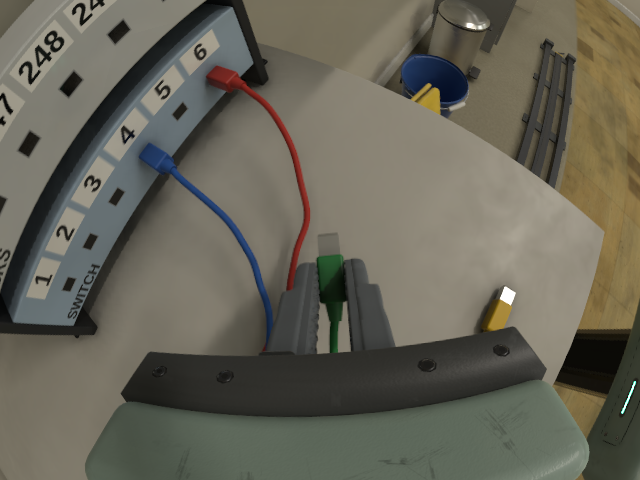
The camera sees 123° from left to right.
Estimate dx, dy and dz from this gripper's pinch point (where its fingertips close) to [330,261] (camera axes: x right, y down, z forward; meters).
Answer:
(-0.001, -0.009, -0.004)

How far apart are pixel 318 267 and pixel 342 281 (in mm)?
15

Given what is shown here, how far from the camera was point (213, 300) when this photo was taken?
0.758 ft

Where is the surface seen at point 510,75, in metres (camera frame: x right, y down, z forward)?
(1.085, -0.937, 1.274)

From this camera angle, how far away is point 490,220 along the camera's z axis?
0.226m

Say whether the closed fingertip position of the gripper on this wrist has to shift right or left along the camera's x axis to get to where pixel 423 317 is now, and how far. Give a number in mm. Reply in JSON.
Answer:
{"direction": "right", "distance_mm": 73}

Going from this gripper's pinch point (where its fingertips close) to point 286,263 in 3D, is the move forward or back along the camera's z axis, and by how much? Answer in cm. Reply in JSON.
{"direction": "forward", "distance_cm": 7.0}

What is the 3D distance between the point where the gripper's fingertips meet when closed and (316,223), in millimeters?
84

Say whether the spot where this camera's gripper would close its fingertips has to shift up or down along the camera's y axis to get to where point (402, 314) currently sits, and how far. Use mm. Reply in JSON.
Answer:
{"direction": "down", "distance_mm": 36}

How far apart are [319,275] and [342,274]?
0.040 ft

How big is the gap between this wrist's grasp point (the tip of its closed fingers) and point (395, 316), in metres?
0.083

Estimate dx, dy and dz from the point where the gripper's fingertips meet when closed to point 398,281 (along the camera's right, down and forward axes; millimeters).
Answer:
(54, 12, 59)

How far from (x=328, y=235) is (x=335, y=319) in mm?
46

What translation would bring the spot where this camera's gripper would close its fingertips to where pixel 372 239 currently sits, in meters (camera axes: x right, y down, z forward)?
(0.035, -0.021, 0.069)

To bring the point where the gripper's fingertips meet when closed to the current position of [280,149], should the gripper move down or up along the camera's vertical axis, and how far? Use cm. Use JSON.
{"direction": "up", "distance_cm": 10.1}

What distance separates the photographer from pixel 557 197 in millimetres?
224

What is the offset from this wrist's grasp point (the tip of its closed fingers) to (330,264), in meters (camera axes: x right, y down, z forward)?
(-0.001, -0.007, -0.004)

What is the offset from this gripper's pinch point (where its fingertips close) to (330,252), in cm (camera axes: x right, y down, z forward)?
(-0.1, -1.3, 0.0)

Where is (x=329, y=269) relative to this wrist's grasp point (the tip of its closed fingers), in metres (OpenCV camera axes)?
(-0.001, -0.004, -0.005)

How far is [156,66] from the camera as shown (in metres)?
0.168
